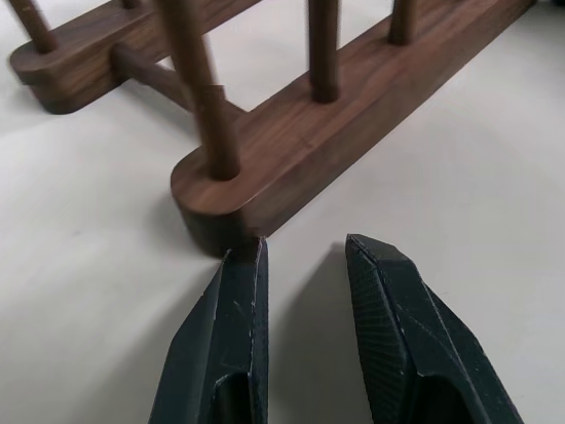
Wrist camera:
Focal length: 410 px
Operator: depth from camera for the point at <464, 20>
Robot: 13.6 cm
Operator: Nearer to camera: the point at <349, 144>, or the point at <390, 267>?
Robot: the point at <390, 267>
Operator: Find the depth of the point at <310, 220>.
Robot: 11.5 cm
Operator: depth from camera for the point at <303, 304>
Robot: 10.0 cm
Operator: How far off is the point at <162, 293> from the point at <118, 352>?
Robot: 1.8 cm
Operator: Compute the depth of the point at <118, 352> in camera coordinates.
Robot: 9.5 cm
